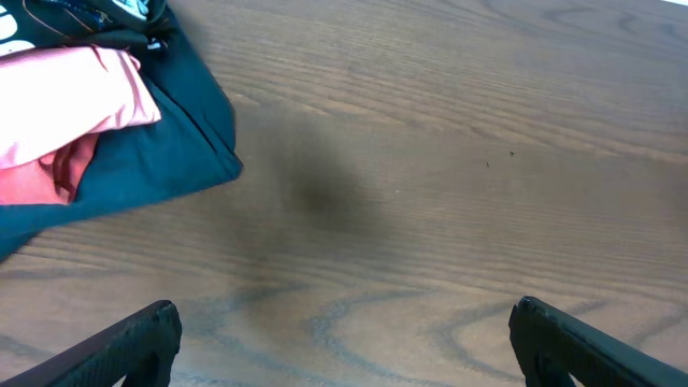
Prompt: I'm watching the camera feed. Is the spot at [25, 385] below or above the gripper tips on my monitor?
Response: The spot at [25, 385] appears below the gripper tips in the shot.

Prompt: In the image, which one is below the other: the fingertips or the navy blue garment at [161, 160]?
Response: The fingertips appear below the navy blue garment at [161, 160] in the image.

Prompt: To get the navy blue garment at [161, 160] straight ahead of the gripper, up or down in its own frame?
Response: It's down.

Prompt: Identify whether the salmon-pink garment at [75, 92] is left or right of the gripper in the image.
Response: The answer is left.

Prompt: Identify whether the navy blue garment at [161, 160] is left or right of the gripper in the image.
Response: The answer is left.

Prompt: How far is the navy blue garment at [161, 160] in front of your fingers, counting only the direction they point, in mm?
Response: 188 mm ahead.

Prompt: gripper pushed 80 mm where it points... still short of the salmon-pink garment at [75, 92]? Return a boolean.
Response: True

